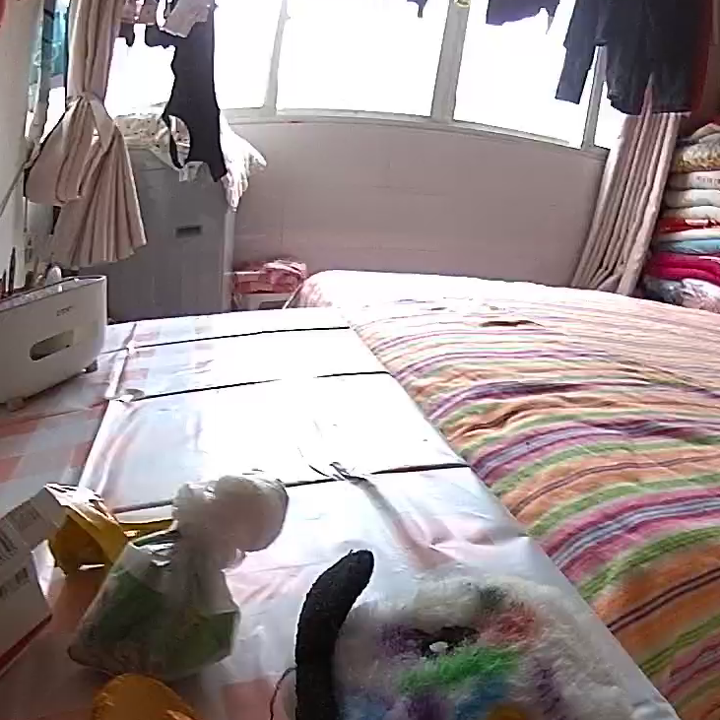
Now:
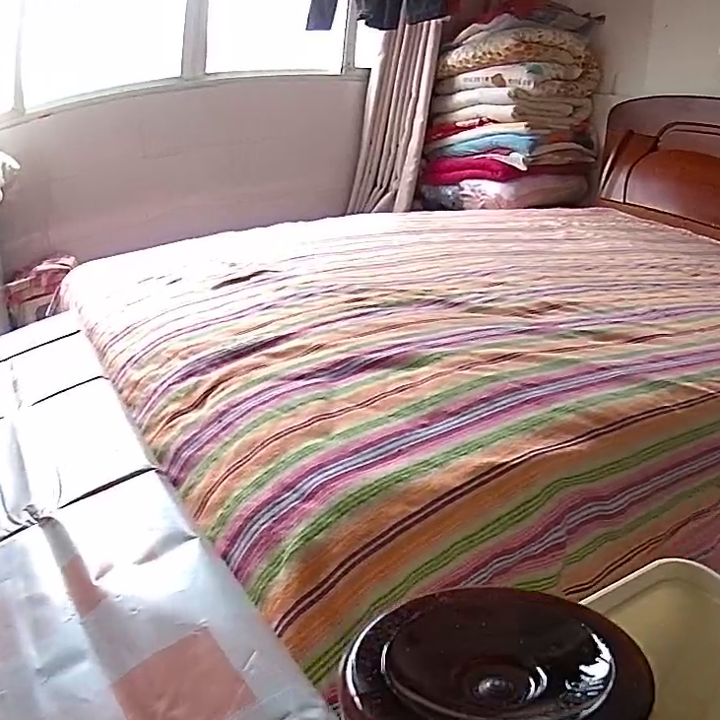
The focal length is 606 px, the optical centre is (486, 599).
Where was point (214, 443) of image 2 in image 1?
[523, 461]
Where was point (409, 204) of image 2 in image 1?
[632, 291]
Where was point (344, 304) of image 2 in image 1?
[617, 371]
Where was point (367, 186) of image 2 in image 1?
[594, 265]
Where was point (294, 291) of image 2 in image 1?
[566, 347]
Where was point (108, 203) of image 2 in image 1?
[345, 222]
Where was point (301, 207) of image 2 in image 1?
[528, 272]
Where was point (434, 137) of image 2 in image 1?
[663, 230]
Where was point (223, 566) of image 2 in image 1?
[555, 568]
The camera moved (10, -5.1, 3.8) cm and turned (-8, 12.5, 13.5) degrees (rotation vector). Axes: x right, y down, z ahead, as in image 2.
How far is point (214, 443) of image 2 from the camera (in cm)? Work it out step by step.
In image 1: (523, 461)
Lens distortion: too large to triangulate
Depth: about 41.8 cm
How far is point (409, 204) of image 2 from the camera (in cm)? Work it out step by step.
In image 1: (632, 291)
Lens distortion: too large to triangulate
Depth: about 231.2 cm
